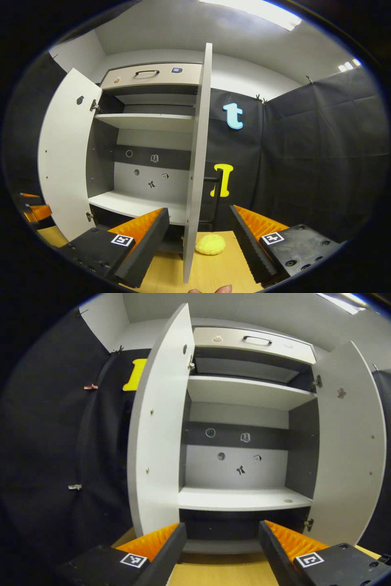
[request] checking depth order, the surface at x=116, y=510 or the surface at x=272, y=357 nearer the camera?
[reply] surface at x=272, y=357
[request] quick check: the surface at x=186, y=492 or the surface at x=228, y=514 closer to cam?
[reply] surface at x=186, y=492
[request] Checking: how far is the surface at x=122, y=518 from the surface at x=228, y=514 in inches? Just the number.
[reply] 28.5
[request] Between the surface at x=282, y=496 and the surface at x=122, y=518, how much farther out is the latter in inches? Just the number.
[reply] 13.6
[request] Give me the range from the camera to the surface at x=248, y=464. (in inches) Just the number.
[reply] 27.6
